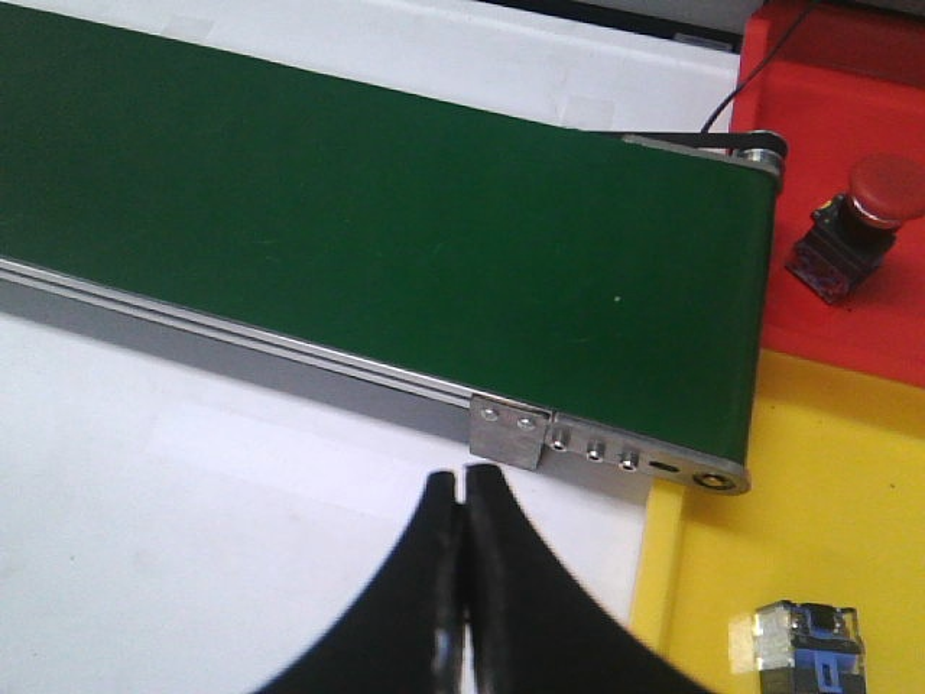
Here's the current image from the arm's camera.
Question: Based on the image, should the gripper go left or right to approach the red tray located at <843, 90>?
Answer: right

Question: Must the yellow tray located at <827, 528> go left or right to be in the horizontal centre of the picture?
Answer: left

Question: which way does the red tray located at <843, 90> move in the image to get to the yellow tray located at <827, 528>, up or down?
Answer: down

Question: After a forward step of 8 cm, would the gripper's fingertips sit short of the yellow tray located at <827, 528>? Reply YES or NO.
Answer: YES

